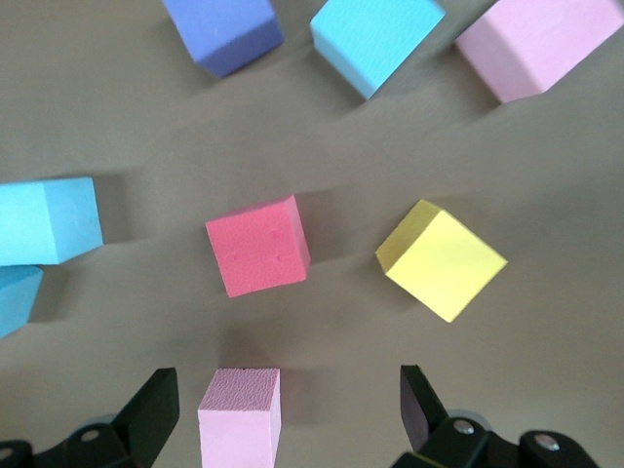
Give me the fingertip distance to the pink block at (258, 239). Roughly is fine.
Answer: 5 inches.
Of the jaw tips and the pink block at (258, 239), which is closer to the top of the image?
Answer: The pink block at (258, 239).
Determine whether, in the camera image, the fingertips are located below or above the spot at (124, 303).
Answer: Below.
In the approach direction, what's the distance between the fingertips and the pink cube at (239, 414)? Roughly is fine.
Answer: 5 inches.
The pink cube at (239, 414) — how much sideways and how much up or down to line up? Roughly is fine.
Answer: 2 inches to the left / 4 inches down.
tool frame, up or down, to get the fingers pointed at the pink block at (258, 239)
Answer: Up.
